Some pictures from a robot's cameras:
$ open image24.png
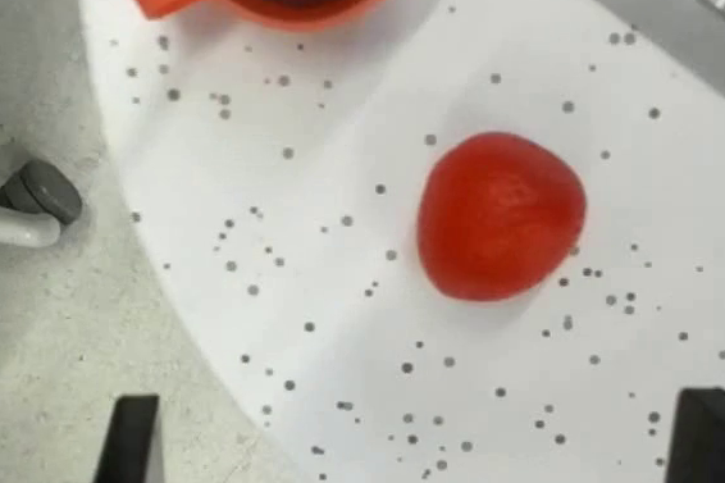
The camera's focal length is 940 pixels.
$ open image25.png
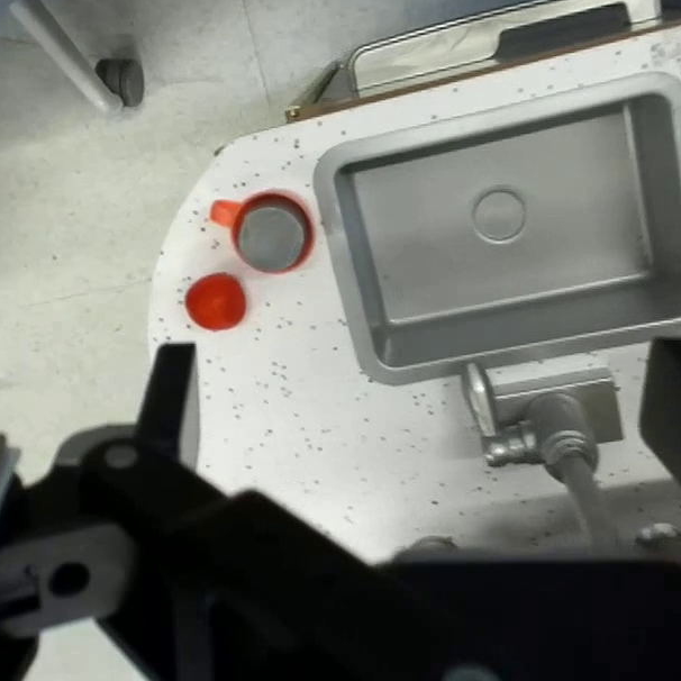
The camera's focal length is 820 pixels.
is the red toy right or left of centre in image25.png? left
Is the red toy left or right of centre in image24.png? right
